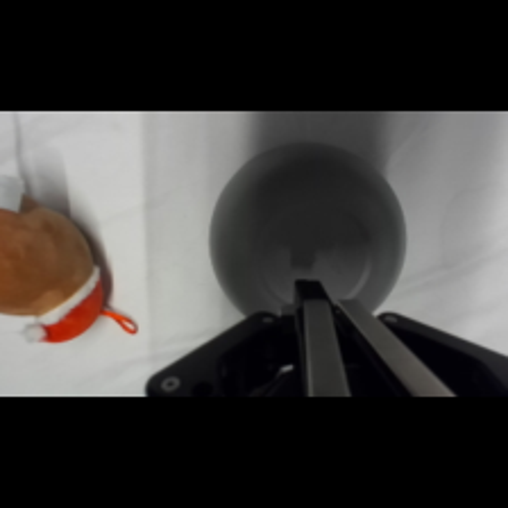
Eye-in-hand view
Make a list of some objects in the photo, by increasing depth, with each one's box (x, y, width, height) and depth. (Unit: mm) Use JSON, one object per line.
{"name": "gray bowl", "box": [211, 143, 195, 172], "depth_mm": 193}
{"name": "brown plush toy", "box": [0, 177, 136, 165], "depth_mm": 209}

